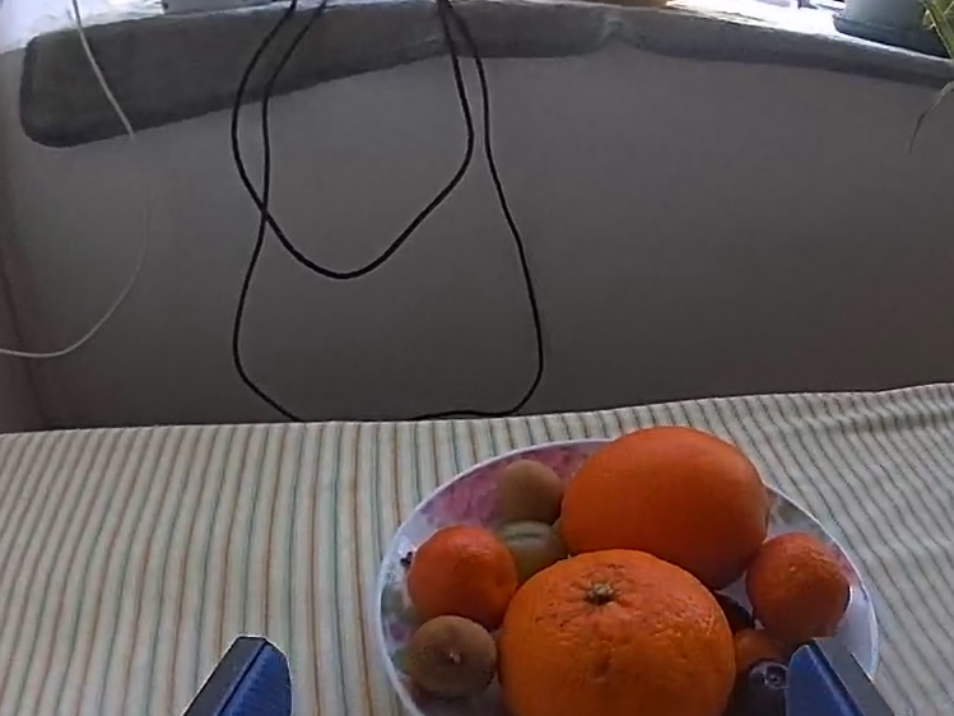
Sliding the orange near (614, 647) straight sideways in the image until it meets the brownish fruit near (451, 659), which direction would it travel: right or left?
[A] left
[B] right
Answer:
[A] left
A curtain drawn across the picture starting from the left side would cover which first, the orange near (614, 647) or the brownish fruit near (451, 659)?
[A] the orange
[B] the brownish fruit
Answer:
[B] the brownish fruit
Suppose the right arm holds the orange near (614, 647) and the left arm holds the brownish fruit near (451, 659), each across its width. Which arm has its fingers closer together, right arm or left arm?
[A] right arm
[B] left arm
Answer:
[B] left arm
